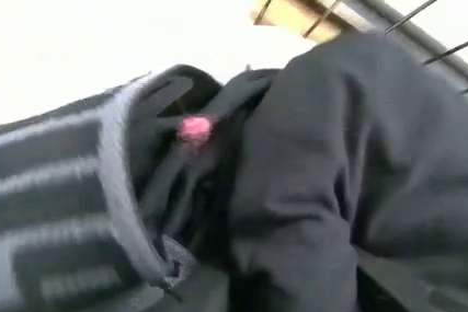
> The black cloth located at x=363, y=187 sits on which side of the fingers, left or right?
right
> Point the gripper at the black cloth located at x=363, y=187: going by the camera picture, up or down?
up
